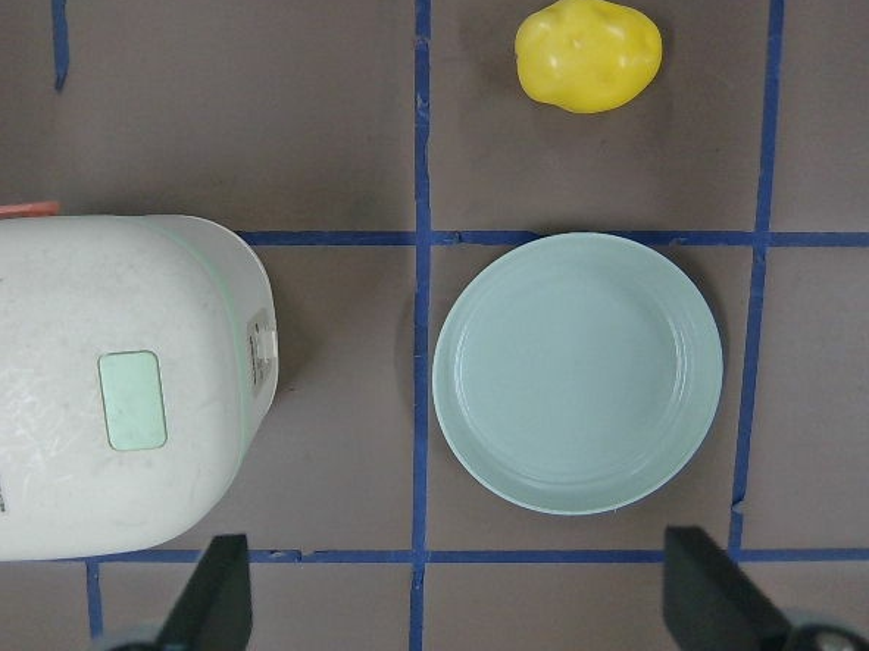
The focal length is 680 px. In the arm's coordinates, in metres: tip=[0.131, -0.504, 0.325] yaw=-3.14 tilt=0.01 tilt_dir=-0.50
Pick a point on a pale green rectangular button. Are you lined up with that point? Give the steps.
Pale green rectangular button: at (131, 390)
Spot straight below the gripper: (422, 337)
Offset right in the image ≈ -0.134 m
Offset up in the image ≈ 0.006 m, after correcting for the viewing angle (in raw pixels, the point is below the landing spot)
Image right, in the arm's axes = (cos(yaw), sin(yaw)) = (cos(-3.14), sin(-3.14)) = (-1.000, -0.002)
Image up, in the arm's axes = (-sin(yaw), cos(yaw)) = (0.002, -1.000)
Move = offset right × image right + offset up × image up = -0.134 × (-1.000, -0.002) + 0.006 × (0.002, -1.000) = (0.134, -0.006) m
Goal = tip + move = (0.131, -0.504) + (0.134, -0.006) = (0.265, -0.510) m
Length of the move = √(0.134² + (-0.006)²) = 0.134 m
Lined up (within 0.02 m)? 0.134 ≥ 0.02, so no
